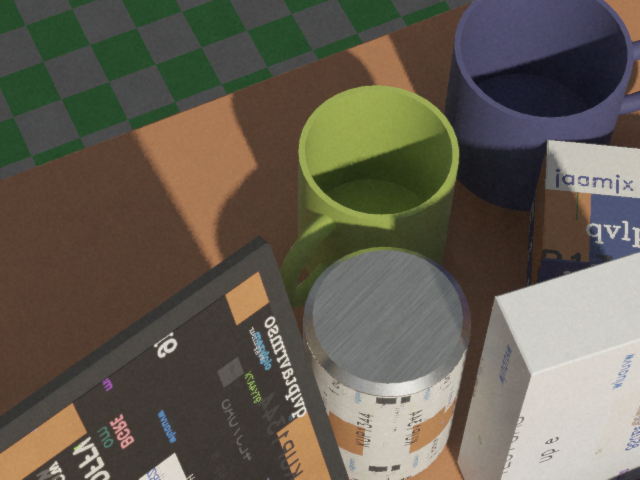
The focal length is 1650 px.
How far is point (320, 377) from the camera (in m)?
0.726
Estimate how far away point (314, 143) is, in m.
0.822
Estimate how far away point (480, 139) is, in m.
0.842
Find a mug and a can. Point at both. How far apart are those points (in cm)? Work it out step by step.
Mug: pixel (371, 174), depth ≈ 88.0 cm
Can: pixel (387, 358), depth ≈ 71.4 cm
Difference across the image ≈ 8.6 cm
Depth difference = 88.0 − 71.4 = 16.6 cm
Straight-line distance = √(difference across the image² + depth difference²) = √(8.6² + 16.6²) = 18.7 cm
